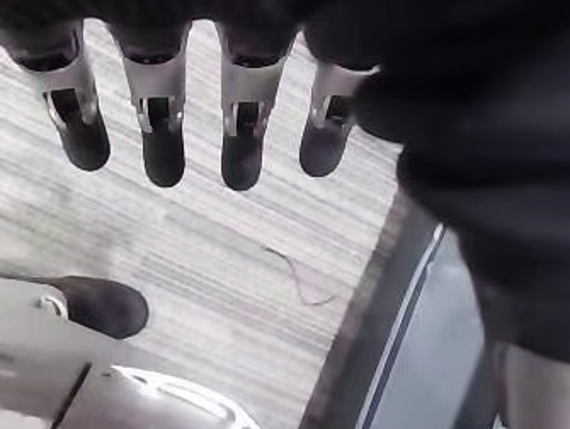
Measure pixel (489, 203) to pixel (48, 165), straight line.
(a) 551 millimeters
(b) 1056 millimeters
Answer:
a
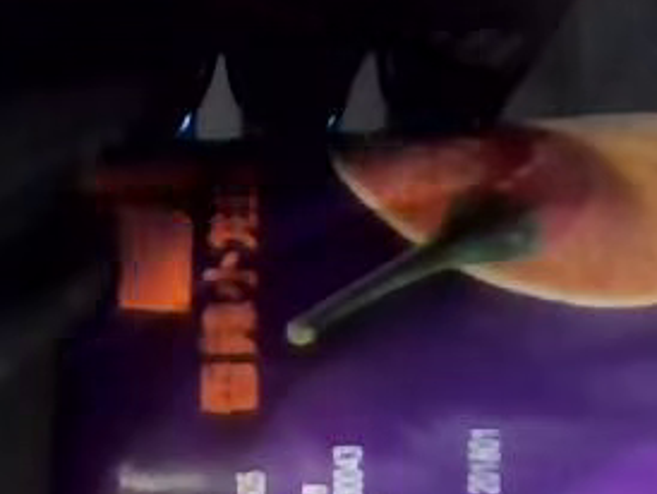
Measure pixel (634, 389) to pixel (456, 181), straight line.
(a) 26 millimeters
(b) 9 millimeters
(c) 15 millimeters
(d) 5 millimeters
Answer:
a
